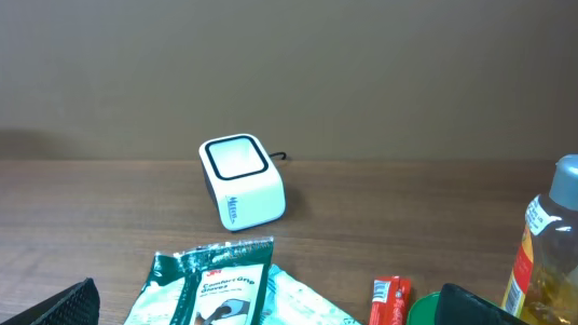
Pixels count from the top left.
* **point (x=427, y=133) depth estimate:** 59.8 centimeters
* **depth at point (x=187, y=313):** 29.2 centimeters
* **farthest of point (x=503, y=227) and point (x=136, y=86):** Point (x=136, y=86)
* **larger camera distance point (x=87, y=290) or point (x=469, y=199):** Point (x=469, y=199)
* **point (x=167, y=232) depth (from camera):** 44.9 centimeters
* **3D dist point (x=87, y=290) to point (x=427, y=133):** 59.0 centimeters
